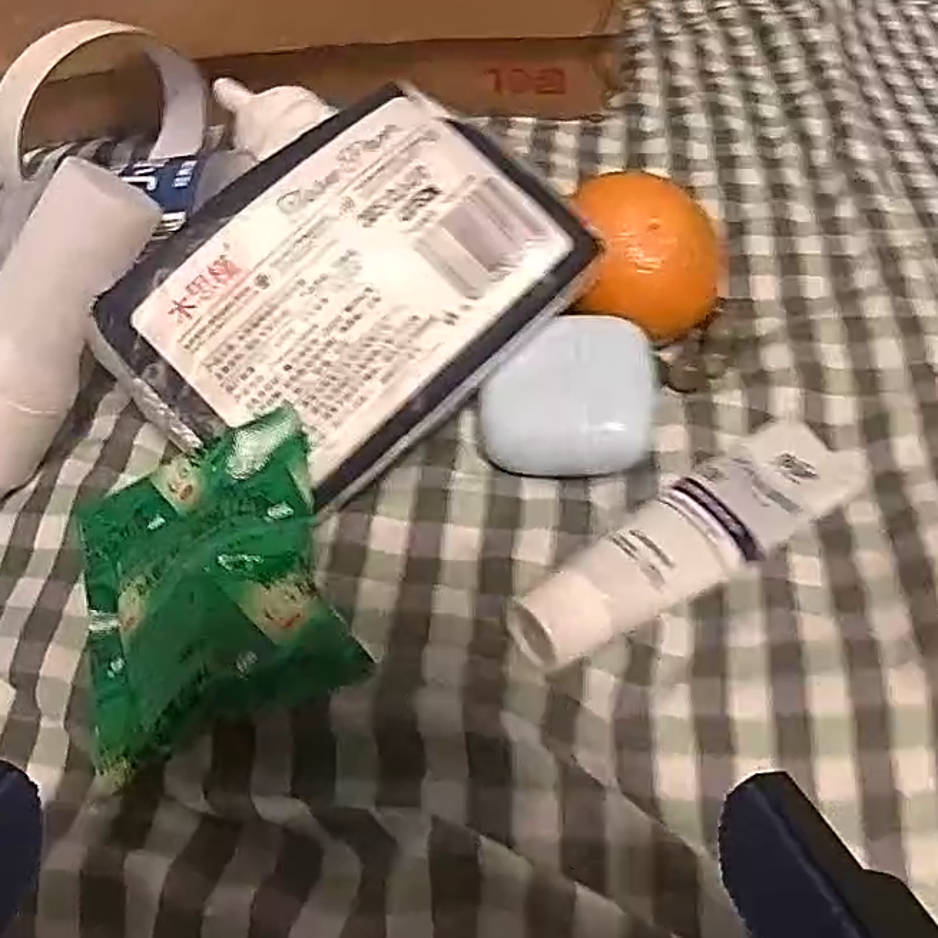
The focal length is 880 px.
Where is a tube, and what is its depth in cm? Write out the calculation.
Pixel: (689, 540)
Endpoints: (653, 497), (713, 589)
Span in the image = √((713 - 653)² + (589 - 497)²) = 110 px
True span ≈ 2.7 cm
Distance = focal length · true span / span in the image = 880 · 2.7 / 110 = 21.6 cm
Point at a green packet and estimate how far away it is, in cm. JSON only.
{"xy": [212, 590], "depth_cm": 17.7}
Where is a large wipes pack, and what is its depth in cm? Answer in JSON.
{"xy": [360, 282], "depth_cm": 21.6}
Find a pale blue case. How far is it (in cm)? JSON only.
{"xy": [564, 414], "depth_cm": 22.2}
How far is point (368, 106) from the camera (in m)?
0.228
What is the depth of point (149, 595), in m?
0.187
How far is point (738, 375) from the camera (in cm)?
23.8
